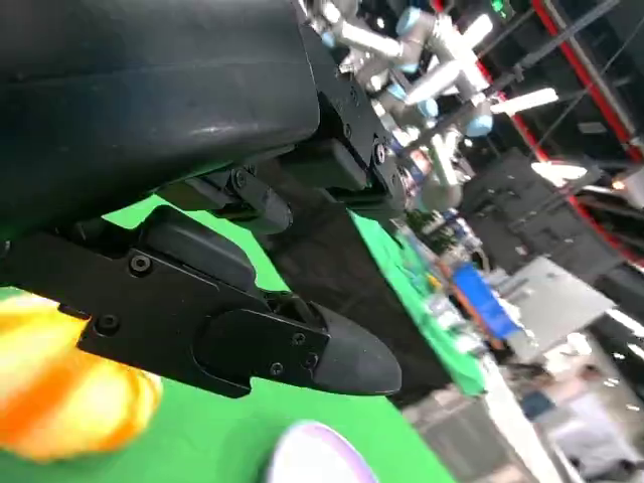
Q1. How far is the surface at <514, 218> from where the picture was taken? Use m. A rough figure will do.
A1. 2.42 m.

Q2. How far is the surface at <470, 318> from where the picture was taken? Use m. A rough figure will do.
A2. 1.21 m.

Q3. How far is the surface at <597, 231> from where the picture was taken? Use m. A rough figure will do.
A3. 2.23 m.

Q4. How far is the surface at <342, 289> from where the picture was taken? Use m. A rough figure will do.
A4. 1.08 m.

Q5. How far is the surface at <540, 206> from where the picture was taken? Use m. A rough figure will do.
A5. 2.36 m.

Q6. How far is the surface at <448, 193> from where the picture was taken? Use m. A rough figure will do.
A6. 1.71 m.

